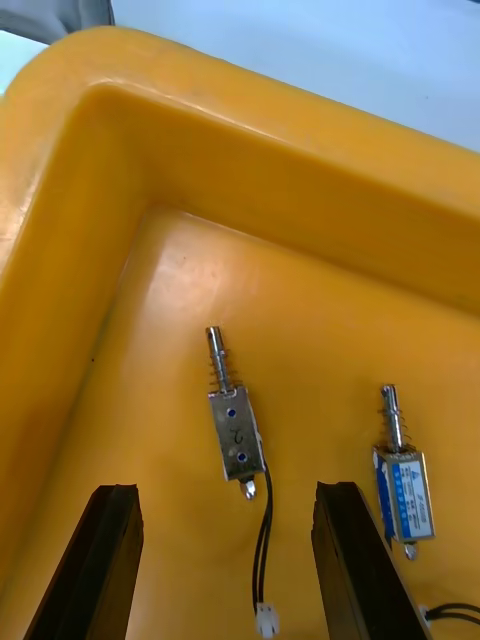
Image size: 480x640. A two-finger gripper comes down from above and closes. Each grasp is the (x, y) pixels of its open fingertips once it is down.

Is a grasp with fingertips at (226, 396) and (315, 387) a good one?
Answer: No

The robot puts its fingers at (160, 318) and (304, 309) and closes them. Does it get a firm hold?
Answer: No

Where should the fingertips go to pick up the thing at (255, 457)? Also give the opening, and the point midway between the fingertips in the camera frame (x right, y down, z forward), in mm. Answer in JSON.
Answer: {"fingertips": [[184, 420], [281, 398]], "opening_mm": 37, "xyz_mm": [1, 38, 149]}

